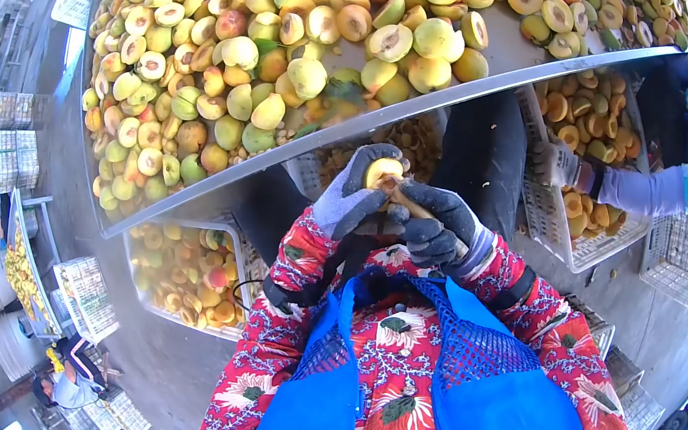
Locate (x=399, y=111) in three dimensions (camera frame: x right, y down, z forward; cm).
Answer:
(7.4, -13.7, 34.5)

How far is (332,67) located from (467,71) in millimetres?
209

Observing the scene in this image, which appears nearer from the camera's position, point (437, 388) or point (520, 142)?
point (437, 388)

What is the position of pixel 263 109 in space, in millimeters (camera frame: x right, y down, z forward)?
(-117, -149, 365)

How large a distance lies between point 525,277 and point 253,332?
363mm

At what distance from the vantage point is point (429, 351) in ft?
0.810

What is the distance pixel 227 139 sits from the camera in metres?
0.421

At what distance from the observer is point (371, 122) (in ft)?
1.154

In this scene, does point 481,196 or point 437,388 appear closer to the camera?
point 437,388

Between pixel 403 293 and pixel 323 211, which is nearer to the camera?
pixel 323 211

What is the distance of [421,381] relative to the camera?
8.49 inches

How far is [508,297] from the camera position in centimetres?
29.4

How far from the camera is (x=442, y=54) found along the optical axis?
0.305 meters

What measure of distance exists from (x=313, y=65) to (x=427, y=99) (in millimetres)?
165

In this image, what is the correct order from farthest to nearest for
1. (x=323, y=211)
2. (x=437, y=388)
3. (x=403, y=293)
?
1. (x=403, y=293)
2. (x=323, y=211)
3. (x=437, y=388)

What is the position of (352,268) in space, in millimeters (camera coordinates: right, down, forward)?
(14, 93, 473)

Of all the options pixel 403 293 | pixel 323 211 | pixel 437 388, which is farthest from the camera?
pixel 403 293

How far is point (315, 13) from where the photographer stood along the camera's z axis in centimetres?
32.9

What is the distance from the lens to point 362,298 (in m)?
0.384

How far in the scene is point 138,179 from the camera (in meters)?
0.451

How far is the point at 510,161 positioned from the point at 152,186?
2.145 feet

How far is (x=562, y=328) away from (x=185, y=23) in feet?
2.521

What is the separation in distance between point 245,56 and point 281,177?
0.258 meters
